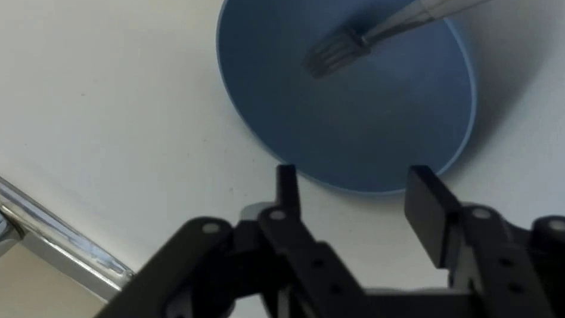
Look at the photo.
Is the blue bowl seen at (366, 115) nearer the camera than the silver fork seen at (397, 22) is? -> no
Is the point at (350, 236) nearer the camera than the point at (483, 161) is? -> no
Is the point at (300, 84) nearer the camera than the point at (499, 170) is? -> no
